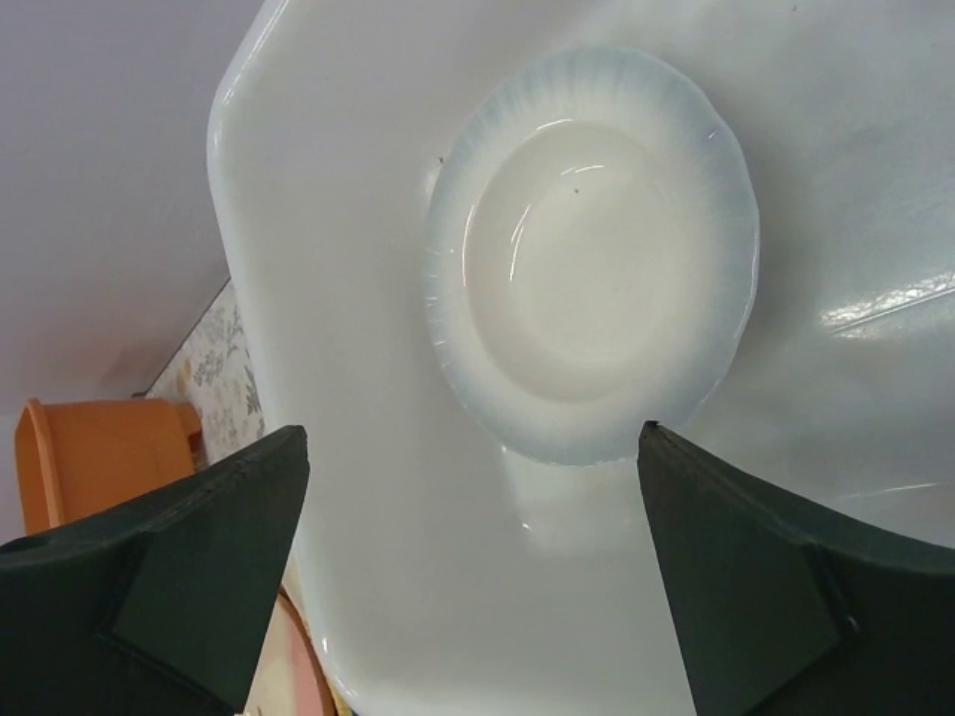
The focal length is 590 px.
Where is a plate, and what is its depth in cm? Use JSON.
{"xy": [591, 252], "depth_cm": 29.0}
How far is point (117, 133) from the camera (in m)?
0.397
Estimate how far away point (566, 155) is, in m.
0.290
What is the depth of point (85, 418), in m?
0.648
